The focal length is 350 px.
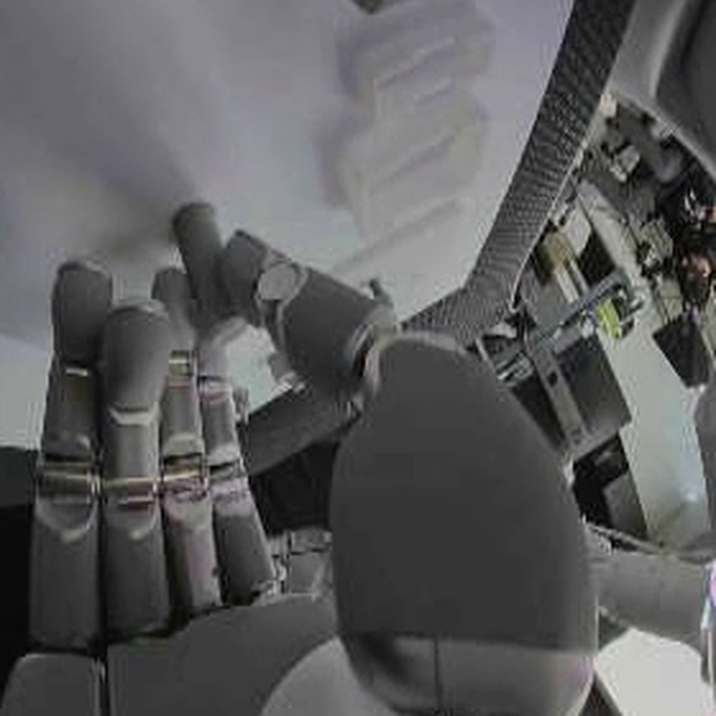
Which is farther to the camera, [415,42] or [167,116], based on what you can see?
[415,42]

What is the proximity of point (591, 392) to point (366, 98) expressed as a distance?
142.9 cm

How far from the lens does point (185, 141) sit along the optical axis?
93 mm

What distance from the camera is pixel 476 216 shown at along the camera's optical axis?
26.3 cm

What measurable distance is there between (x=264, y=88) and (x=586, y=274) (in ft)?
5.995

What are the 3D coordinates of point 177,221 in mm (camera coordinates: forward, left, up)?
(103, 59, 39)

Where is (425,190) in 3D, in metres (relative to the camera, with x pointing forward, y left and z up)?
(0.194, -0.041, 0.077)

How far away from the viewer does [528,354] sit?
4.372 ft

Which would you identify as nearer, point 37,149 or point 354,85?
point 37,149

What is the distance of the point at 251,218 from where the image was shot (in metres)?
0.141

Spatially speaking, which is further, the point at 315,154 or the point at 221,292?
the point at 315,154

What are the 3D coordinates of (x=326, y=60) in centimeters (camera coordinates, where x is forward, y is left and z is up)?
(10.4, 0.7, 8.2)

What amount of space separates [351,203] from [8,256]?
0.153 meters

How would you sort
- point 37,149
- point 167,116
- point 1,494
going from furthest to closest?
point 1,494 → point 167,116 → point 37,149

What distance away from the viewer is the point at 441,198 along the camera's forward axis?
0.210m

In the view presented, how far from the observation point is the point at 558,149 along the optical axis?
248 mm

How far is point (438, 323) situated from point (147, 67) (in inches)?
17.03

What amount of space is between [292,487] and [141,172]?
2199 millimetres

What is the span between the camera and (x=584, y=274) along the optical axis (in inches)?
59.38

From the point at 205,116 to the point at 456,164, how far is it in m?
0.141

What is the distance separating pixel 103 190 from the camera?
0.083 meters

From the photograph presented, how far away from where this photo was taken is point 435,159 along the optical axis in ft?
0.576

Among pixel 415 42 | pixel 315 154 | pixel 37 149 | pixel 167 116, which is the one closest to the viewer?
pixel 37 149
